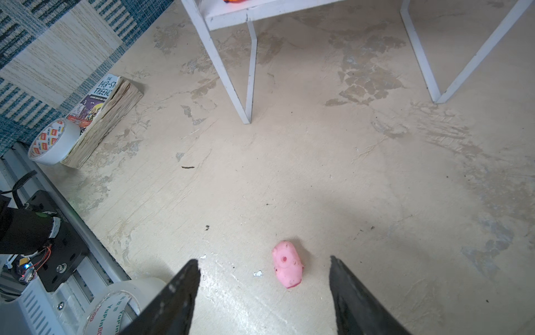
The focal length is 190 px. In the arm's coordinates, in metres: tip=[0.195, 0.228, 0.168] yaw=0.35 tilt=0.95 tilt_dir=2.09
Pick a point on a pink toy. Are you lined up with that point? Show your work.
Pink toy: at (287, 261)
Going straight down, the gripper lands at: (289, 268)
Gap right in the image ≈ -0.003 m
Gap up in the image ≈ 0.006 m
Image right, in the arm's axes = (cos(yaw), sin(yaw)) = (cos(0.35), sin(0.35)) = (0.939, 0.343)
Image up, in the arm's axes = (-sin(yaw), cos(yaw)) = (-0.343, 0.939)
Move = gap right · image right + gap up · image up = -0.003 · (0.939, 0.343) + 0.006 · (-0.343, 0.939) = (-0.005, 0.005) m
Target = tip + move = (0.195, 0.228) + (-0.005, 0.005) = (0.190, 0.233) m
Length of the move = √((-0.005)² + 0.005²) = 0.007 m
Lined up (within 0.02 m)? 0.007 < 0.02, so yes
